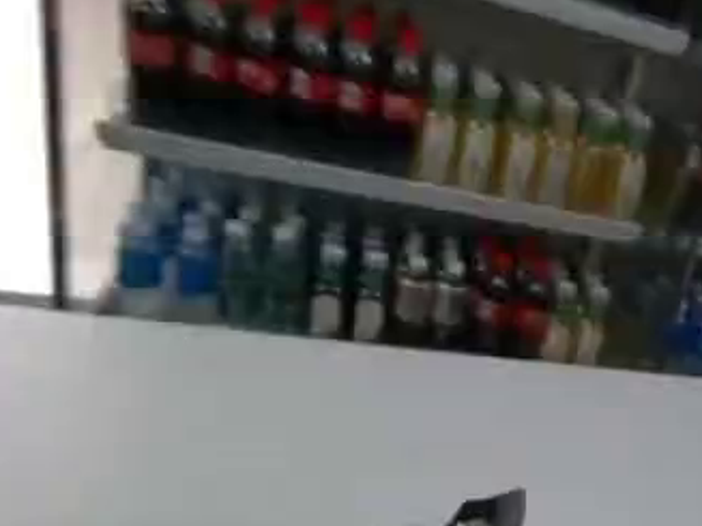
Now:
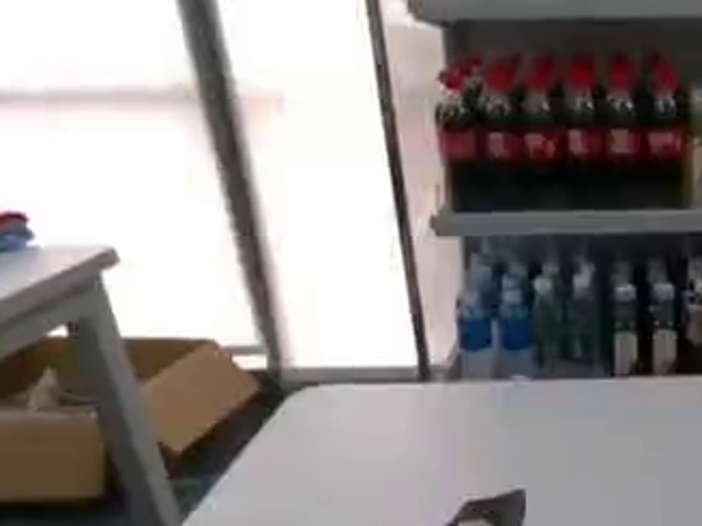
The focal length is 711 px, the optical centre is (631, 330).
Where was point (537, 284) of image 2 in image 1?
[230, 227]
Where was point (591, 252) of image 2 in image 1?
[301, 204]
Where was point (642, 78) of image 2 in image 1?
[386, 36]
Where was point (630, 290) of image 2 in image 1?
[339, 253]
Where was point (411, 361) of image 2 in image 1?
[43, 289]
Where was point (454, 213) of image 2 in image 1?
[133, 125]
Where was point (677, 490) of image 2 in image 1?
[323, 455]
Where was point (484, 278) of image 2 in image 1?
[164, 208]
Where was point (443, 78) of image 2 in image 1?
out of view
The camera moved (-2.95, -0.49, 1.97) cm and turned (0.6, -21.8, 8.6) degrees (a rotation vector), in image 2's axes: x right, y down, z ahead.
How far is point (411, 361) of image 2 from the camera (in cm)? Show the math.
In image 1: (43, 289)
Lens distortion: too large to triangulate
Depth ~ 207.7 cm
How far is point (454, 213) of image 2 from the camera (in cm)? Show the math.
In image 1: (133, 125)
Lens distortion: small
Corrected for the turn = (133, 125) rotated by (-0.6, 21.8, -8.6) degrees = (445, 212)
Shift in x = 445 - 454 = -9 px, too small to triangulate
Depth ~ 125.9 cm
